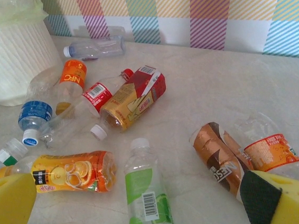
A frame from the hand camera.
Measured at the fingertips, my distance to the brown-labelled bottle at column 217, row 155 is 228 mm.
In the wrist camera view, aligning the jaws with the green-labelled bottle at column 145, row 194 takes a move of 12 mm right and 154 mm down.
The forward distance from the fingertips along the gripper's pointing direction to the green-labelled bottle at column 145, row 194 is 124 mm.
